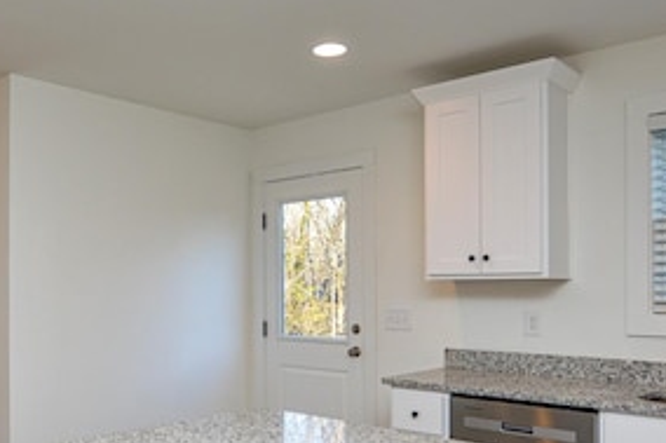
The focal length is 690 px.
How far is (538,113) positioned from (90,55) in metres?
2.04

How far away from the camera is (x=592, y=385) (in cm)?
321

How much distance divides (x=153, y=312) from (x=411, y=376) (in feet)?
5.11

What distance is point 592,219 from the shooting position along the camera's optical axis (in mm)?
3407

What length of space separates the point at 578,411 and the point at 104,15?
242 centimetres

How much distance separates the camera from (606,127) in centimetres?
341

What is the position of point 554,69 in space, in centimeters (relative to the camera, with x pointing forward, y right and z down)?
(329, 94, -65)

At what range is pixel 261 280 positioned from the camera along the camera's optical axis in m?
4.58

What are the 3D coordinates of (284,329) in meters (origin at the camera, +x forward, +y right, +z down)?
(4.47, -0.33, 0.71)

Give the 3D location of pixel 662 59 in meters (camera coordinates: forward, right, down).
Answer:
(3.30, 1.38, -0.67)

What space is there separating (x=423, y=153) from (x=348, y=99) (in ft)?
1.83

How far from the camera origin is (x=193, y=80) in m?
3.60

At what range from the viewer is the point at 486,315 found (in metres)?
3.66

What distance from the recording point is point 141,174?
398cm

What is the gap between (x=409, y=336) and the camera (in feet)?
12.8

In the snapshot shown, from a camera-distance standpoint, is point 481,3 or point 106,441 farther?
point 481,3

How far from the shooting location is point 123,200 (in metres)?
3.84

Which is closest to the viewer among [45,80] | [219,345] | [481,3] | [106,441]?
[106,441]

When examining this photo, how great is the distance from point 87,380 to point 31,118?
1413 mm

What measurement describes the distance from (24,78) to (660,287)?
10.3 ft

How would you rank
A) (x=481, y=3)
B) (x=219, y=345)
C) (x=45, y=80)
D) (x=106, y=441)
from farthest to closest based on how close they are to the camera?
1. (x=219, y=345)
2. (x=45, y=80)
3. (x=481, y=3)
4. (x=106, y=441)

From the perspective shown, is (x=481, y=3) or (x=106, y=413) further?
(x=106, y=413)

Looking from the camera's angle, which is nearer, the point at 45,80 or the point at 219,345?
the point at 45,80
